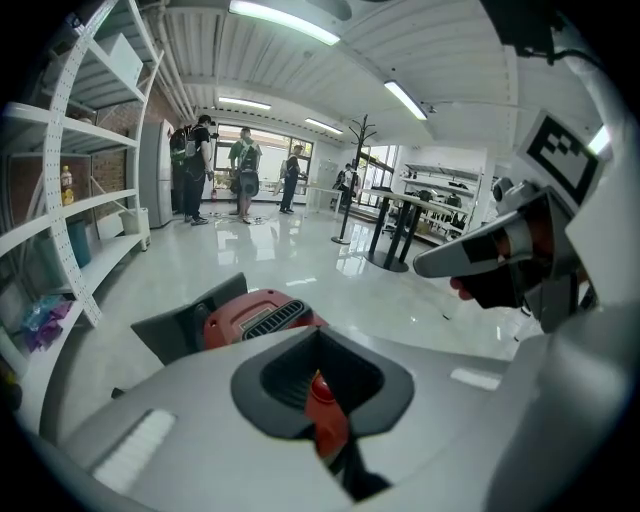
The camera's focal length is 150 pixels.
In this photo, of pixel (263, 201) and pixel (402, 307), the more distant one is pixel (263, 201).
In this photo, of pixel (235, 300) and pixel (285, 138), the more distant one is pixel (285, 138).
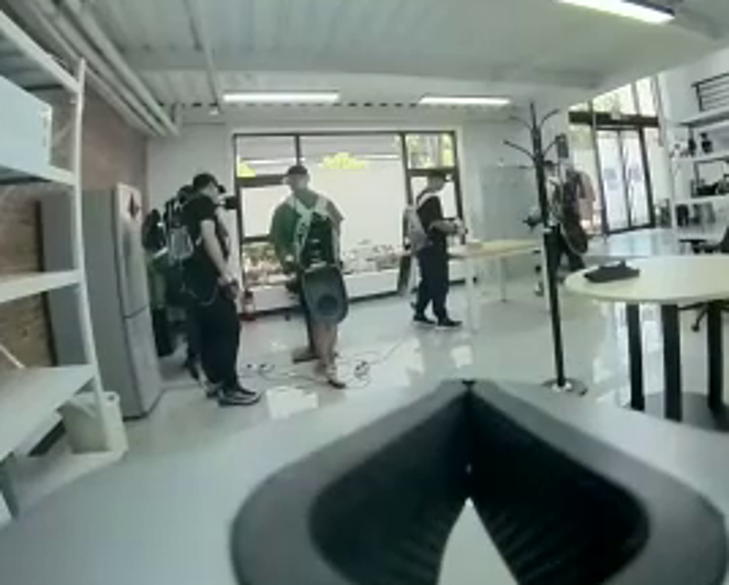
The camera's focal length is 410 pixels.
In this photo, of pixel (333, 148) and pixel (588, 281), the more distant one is pixel (333, 148).
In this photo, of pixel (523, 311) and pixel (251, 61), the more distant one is pixel (523, 311).
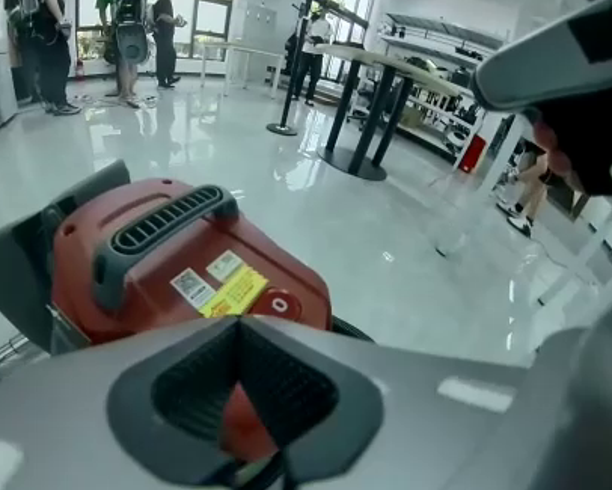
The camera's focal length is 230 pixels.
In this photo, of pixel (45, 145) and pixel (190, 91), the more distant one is pixel (190, 91).
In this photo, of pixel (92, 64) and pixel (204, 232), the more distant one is pixel (92, 64).
